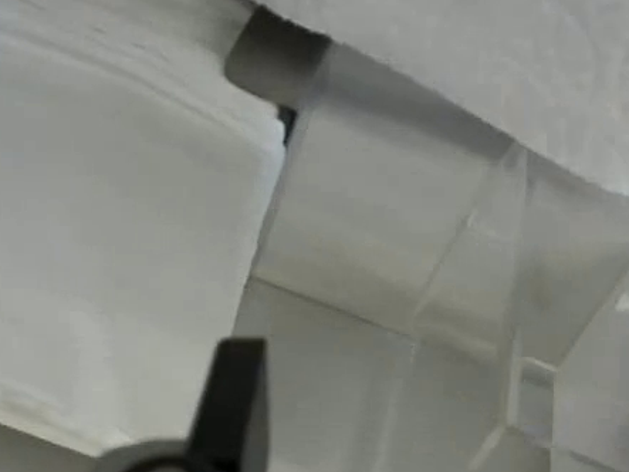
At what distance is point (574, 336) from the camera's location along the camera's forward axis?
45.7 centimetres

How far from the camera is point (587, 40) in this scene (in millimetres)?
273

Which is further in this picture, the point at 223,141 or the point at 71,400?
the point at 71,400

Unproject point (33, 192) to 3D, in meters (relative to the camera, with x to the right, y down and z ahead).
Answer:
(-0.082, -0.013, 0.310)

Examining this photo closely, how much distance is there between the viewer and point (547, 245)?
0.432 metres

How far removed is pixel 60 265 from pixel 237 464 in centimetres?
21.1

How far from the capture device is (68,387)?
0.353m

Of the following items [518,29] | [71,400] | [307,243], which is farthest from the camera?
[307,243]

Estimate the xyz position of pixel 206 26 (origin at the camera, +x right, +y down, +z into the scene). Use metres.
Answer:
(-0.030, -0.059, 0.300)

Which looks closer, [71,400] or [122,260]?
[122,260]

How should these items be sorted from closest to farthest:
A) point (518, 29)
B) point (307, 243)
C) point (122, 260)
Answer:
point (518, 29) < point (122, 260) < point (307, 243)

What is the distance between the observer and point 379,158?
0.427 metres

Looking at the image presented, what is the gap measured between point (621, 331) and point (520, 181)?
0.072m

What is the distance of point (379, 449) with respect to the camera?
1.419 ft

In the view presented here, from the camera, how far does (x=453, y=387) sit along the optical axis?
18.34 inches

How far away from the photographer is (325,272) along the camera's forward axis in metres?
0.470

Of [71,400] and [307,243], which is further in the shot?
[307,243]

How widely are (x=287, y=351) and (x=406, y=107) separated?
123 millimetres

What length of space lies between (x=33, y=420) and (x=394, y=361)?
170mm

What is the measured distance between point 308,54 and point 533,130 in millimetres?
68

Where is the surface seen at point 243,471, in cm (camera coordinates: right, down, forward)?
(-0.9, 2.9, 12.6)

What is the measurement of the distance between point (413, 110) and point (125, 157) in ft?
0.491

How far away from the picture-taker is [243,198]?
29.1 cm
